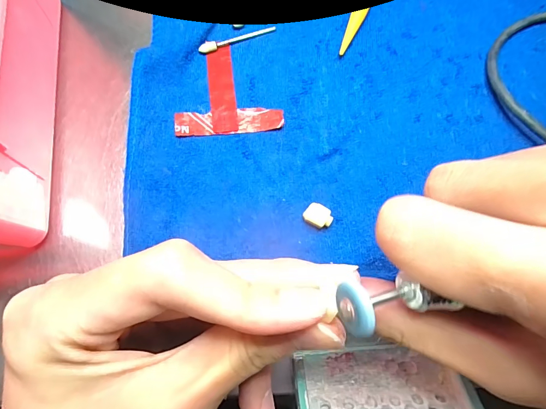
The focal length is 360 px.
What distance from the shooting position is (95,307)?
9.4 centimetres

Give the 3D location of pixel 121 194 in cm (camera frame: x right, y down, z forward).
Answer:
(-8.0, -0.5, 18.8)

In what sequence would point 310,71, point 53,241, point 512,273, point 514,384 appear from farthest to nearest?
point 310,71, point 53,241, point 514,384, point 512,273

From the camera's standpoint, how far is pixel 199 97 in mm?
200

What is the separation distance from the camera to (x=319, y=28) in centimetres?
21.5

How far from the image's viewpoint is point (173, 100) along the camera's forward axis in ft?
0.66

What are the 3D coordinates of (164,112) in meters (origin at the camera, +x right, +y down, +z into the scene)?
(-0.061, -0.052, 0.199)

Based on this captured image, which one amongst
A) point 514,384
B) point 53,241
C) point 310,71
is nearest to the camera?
point 514,384

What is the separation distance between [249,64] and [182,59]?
38 millimetres

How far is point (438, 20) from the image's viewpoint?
217mm

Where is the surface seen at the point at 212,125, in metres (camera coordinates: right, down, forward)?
(-0.033, -0.043, 0.195)

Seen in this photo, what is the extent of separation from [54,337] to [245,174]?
0.12 m

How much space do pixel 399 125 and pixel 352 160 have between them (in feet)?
0.11

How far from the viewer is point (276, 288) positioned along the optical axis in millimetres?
103

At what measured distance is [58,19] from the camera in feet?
0.69

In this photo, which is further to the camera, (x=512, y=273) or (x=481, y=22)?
(x=481, y=22)

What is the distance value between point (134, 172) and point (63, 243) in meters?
0.05

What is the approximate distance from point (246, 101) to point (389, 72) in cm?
8.3

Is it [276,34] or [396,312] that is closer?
[396,312]

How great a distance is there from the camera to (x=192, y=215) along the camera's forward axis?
0.605ft

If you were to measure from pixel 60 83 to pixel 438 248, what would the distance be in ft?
0.70

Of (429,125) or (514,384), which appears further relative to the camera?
(429,125)

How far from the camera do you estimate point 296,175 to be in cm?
19.1
